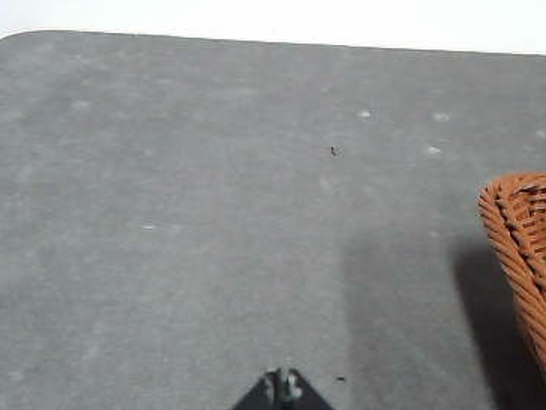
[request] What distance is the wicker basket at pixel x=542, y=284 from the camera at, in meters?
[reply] 0.263
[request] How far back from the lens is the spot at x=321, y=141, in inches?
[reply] 20.6
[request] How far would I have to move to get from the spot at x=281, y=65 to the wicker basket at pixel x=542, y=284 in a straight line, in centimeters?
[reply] 46.1
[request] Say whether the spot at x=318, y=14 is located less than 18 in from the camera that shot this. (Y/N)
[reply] N.
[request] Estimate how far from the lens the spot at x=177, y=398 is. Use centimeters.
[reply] 28.3
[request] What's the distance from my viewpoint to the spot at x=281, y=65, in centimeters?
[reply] 68.2
